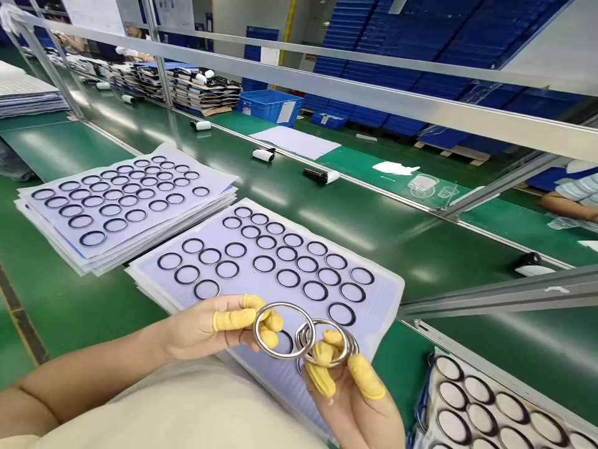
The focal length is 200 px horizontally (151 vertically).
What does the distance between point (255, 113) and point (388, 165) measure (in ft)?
3.767

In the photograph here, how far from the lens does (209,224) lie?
50.1 centimetres

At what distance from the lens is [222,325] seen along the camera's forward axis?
6.74 inches

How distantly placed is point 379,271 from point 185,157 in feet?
2.686

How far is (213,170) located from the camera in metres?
0.667

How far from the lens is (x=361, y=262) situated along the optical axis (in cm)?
56.4

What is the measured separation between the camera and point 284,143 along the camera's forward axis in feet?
4.116

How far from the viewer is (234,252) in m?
0.465

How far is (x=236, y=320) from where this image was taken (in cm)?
17.6

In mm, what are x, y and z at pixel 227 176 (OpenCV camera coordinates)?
(-257, -229, 656)

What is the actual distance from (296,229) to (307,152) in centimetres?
86.7

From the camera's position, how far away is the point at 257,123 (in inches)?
59.73

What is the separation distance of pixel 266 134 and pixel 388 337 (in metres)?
1.485

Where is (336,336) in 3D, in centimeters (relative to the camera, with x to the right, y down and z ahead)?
(3.3, 15.0, 22.1)

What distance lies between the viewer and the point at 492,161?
4.406 metres

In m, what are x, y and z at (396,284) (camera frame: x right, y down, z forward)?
(0.214, 0.188, 0.554)

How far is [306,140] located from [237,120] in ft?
2.081

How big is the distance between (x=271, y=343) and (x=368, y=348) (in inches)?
13.44
